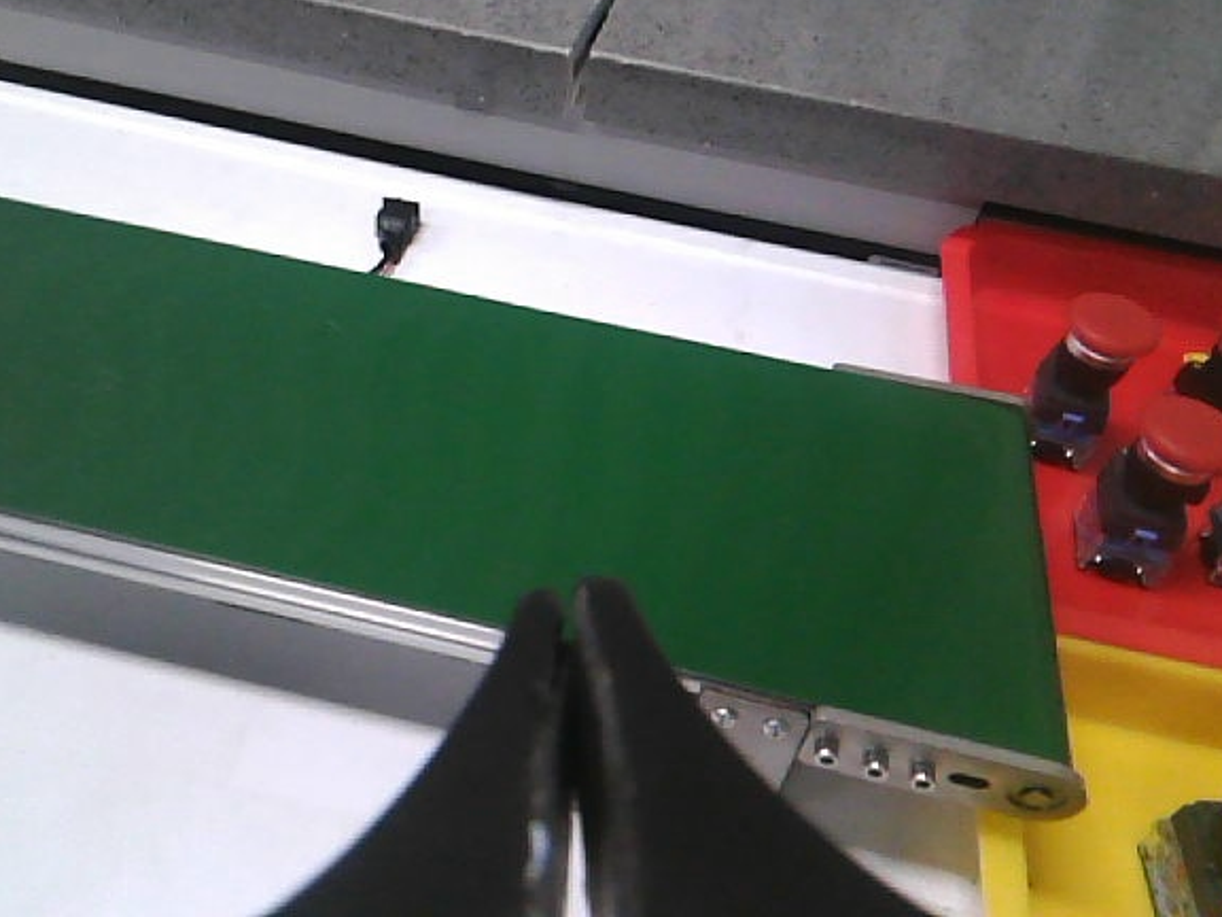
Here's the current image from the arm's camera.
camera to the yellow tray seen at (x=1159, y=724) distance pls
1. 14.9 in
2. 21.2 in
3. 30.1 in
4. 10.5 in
1.

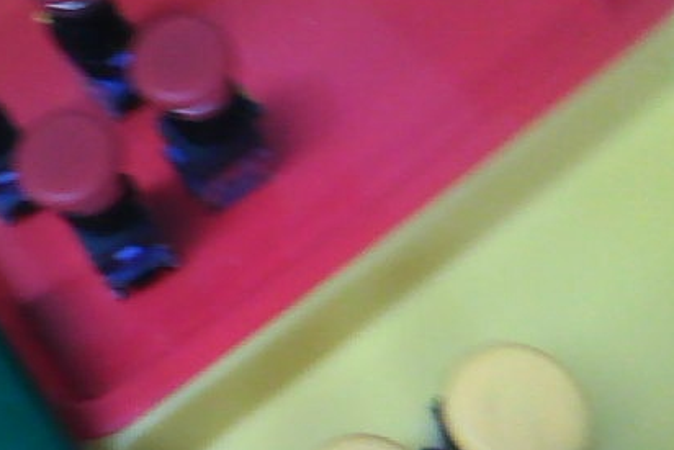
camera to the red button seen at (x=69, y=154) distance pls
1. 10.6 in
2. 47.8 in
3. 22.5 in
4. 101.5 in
1.

